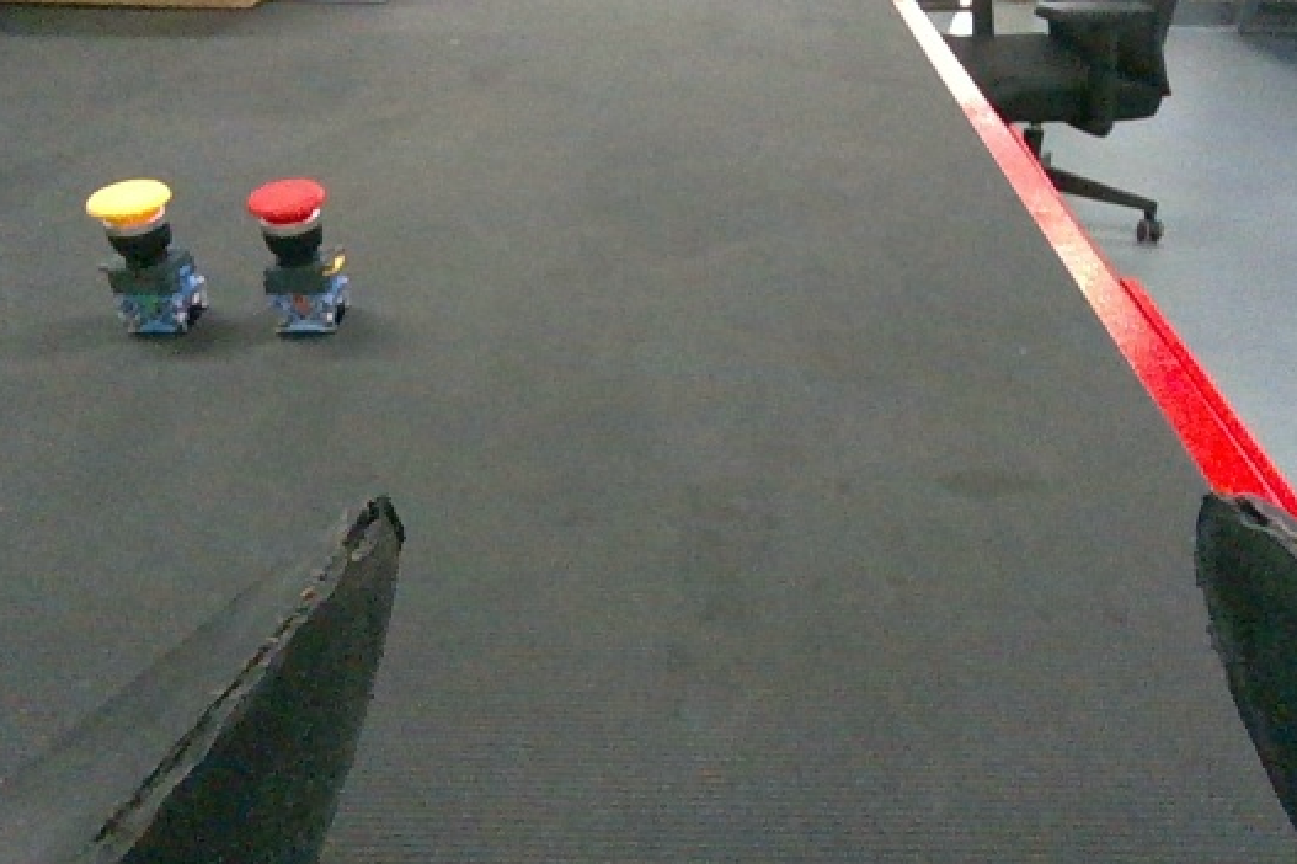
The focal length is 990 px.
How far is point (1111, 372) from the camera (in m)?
0.518
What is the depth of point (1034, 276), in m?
0.613
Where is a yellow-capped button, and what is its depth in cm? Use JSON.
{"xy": [131, 203], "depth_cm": 49.7}
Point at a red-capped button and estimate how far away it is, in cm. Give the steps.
Pixel: (284, 203)
Endpoints: (247, 208), (322, 196)
Apparent size = √((322 - 247)² + (208 - 196)²) = 76 px
Actual size ≈ 3.7 cm
Depth = focal length · actual size / apparent size = 990 · 3.7 / 76 = 48.2 cm
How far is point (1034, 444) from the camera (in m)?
0.464
